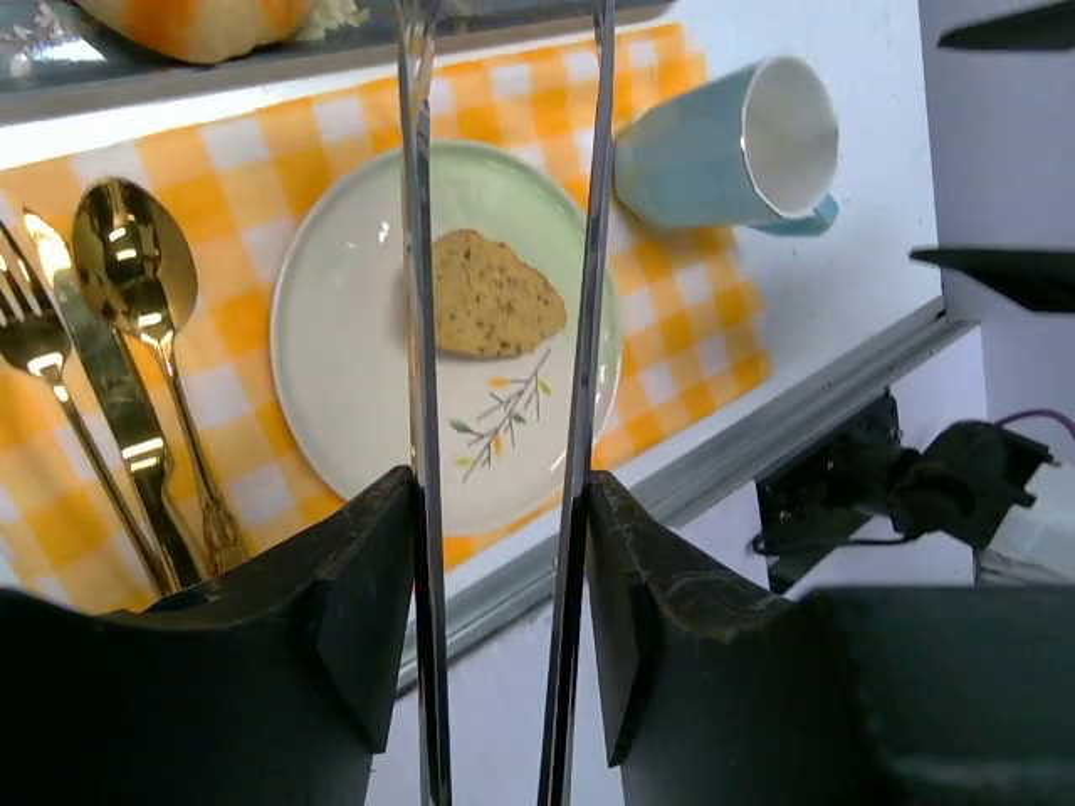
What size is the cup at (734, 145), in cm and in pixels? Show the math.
Physical size ≈ 12.3 cm
Edges: (617, 145), (837, 145)
Apparent size = 837 - 617 = 220 px
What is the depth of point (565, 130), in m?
0.386
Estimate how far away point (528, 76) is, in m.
0.363
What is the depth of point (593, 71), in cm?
38.4
